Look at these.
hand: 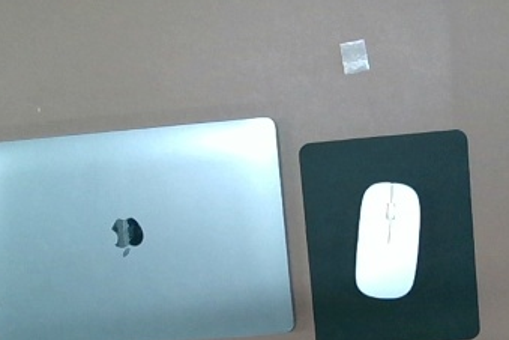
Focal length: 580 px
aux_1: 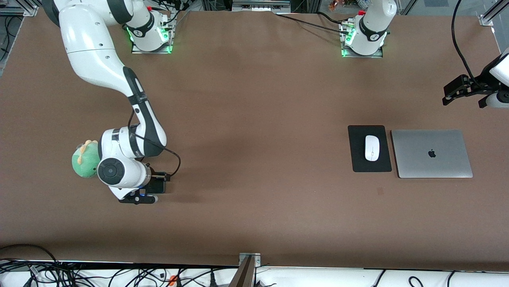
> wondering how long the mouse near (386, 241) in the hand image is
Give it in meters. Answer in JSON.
{"estimate_m": 0.112}
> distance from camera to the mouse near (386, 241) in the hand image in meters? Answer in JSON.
{"estimate_m": 0.552}
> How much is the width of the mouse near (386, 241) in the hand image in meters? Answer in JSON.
{"estimate_m": 0.059}
